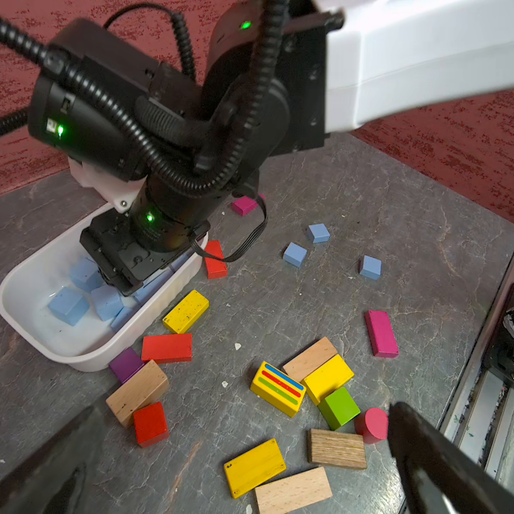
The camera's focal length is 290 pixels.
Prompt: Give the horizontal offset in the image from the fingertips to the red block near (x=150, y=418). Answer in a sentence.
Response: The horizontal offset in the image from the tool tip to the red block near (x=150, y=418) is 0.098 m to the left.

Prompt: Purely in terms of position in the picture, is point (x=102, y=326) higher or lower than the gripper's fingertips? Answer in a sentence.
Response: In the picture, point (x=102, y=326) appears higher than the gripper's fingertips.

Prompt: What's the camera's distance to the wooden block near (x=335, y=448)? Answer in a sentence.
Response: From where the picture was taken, the wooden block near (x=335, y=448) is about 0.310 m away.

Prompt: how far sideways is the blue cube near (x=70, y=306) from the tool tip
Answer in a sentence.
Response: Laterally, the blue cube near (x=70, y=306) lies away from the gripper tips by 0.220 m to the left.

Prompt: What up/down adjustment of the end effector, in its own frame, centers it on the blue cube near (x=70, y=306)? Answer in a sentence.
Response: The gripper's vertical error to the blue cube near (x=70, y=306), expressed in its own frame, is 0.130 m down.

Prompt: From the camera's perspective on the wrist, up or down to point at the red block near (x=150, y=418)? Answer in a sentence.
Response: To point straight at the red block near (x=150, y=418), the robot's hand shifts in its camera picture down.

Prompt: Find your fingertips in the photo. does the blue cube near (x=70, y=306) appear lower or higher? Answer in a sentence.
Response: In the photo, the blue cube near (x=70, y=306) appears higher than the fingertips.

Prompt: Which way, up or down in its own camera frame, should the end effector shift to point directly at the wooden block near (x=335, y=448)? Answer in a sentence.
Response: For the jaws to point directly at the wooden block near (x=335, y=448), the camera frame direction is down.

